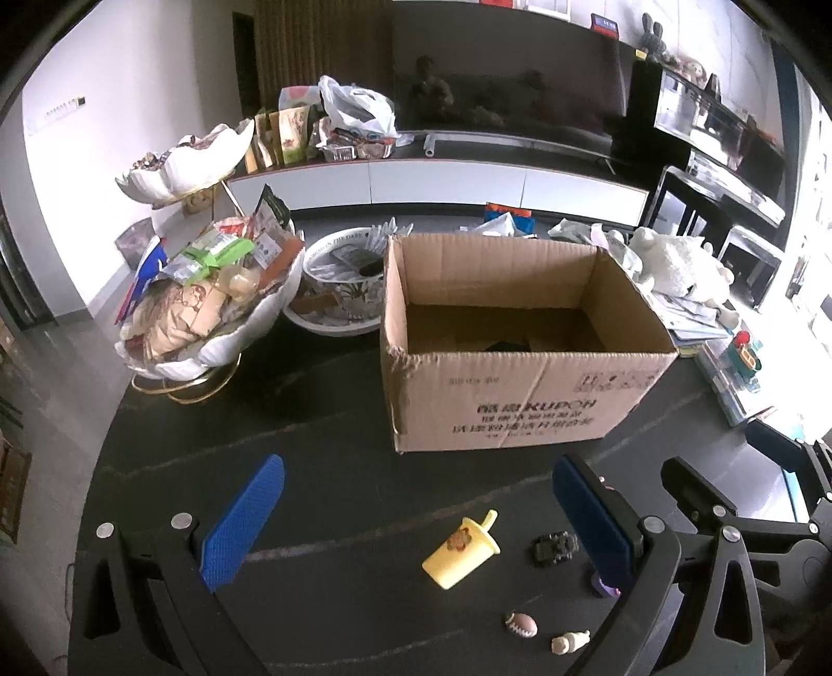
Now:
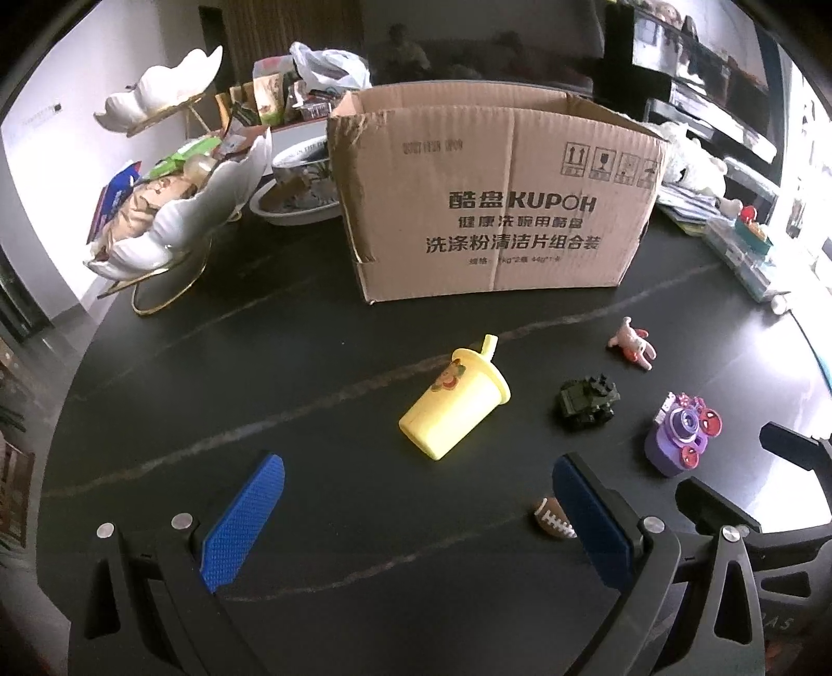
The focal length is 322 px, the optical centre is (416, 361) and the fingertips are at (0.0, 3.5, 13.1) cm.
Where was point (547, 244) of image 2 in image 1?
[549, 426]
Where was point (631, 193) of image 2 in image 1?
[629, 392]
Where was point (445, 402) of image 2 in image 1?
[456, 560]
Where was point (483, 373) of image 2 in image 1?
[484, 542]
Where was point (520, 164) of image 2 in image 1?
[541, 387]
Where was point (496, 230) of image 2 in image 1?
[510, 422]
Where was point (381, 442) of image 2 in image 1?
[407, 572]
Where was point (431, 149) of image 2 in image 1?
[472, 382]
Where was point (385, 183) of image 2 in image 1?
[428, 398]
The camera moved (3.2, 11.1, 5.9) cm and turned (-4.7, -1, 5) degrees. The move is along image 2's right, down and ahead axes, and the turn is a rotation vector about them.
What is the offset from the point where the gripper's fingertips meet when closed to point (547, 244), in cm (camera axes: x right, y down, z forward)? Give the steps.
In image 1: (549, 426)
Lens distortion: too large to triangulate
Estimated depth: about 21.1 cm
Right of the camera: about 9.6 cm
Down from the camera: about -8.6 cm
Offset = (right, down, depth) - fingertips = (9.6, -8.6, 21.1) - (0.0, 3.5, 13.1) = (9.6, -12.1, 8.0) cm
If I closed now, would that point be between the fingertips? no
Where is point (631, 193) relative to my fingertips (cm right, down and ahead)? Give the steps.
In image 1: (629, 392)
Lens distortion: too large to triangulate
Estimated depth: about 16.7 cm
Right of the camera: about 15.2 cm
Down from the camera: about -11.9 cm
Offset = (right, down, depth) - fingertips = (15.2, -11.9, 16.7) - (0.0, 3.5, 13.1) = (15.2, -15.4, 3.6) cm
If I closed now, would that point be between the fingertips? no
